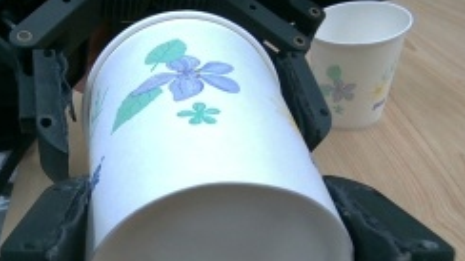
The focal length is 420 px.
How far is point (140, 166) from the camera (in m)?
0.08
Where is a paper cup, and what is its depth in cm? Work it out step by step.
Position in the image: (220, 250)
Endpoints: (92, 191), (326, 191)
Apparent size = 326 - 92 = 234 px
Real size: about 4.4 cm
Depth = focal length * real size / apparent size = 420 * 4.4 / 234 = 7.9 cm
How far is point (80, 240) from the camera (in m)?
0.08
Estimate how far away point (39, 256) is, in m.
0.07
